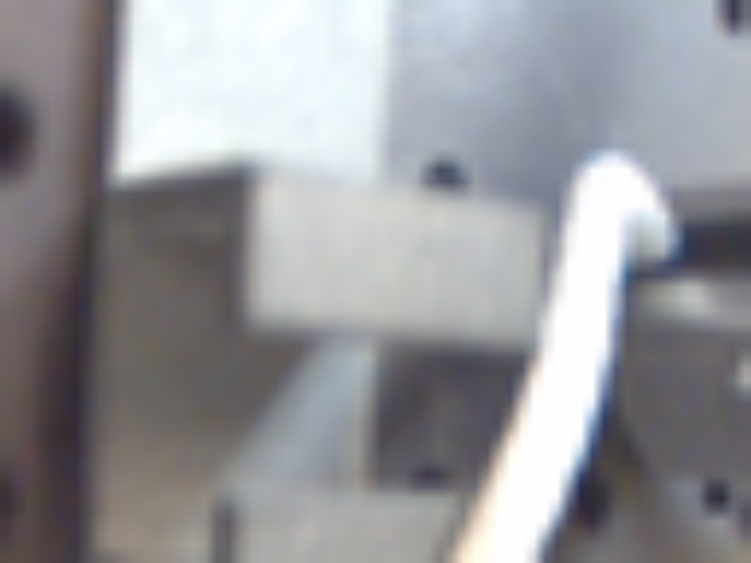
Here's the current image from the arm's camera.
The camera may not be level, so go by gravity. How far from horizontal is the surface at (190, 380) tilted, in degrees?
3°
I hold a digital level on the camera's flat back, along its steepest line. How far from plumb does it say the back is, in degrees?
54°
